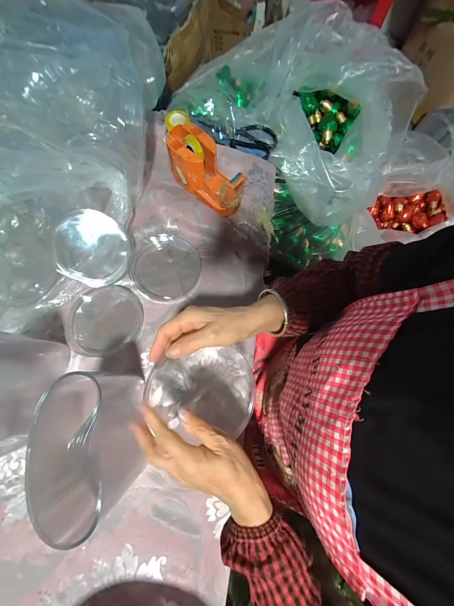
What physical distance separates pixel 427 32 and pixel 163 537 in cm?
232.8

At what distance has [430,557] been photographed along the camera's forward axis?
136mm

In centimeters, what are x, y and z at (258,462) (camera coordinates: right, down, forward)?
(5.4, 27.8, 41.1)

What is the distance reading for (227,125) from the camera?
0.522 meters

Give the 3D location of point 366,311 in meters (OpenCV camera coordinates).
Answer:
(0.148, 0.009, 0.250)

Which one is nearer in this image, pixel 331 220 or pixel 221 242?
pixel 221 242

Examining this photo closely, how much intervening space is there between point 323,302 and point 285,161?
1.219ft

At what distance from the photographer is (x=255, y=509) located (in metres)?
0.230

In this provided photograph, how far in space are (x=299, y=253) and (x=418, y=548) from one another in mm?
741

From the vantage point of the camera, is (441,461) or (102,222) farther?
(102,222)

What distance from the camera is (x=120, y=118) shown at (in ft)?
1.422

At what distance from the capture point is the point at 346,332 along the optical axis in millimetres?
243

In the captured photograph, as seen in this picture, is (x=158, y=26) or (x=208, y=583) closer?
(x=208, y=583)

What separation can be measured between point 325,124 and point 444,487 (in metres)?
0.847

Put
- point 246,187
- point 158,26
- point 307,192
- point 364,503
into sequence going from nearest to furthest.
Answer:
point 364,503, point 246,187, point 307,192, point 158,26

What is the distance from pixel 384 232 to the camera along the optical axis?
0.809 m

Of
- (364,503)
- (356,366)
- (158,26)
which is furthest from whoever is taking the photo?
(158,26)

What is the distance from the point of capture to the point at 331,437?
20.7 cm

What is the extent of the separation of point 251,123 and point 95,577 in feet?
2.859

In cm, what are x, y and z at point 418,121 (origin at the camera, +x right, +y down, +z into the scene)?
(121.3, -114.9, 148.6)

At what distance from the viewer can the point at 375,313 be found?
0.235 meters

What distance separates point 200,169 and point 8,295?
1.303 feet

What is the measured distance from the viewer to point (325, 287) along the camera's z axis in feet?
1.058
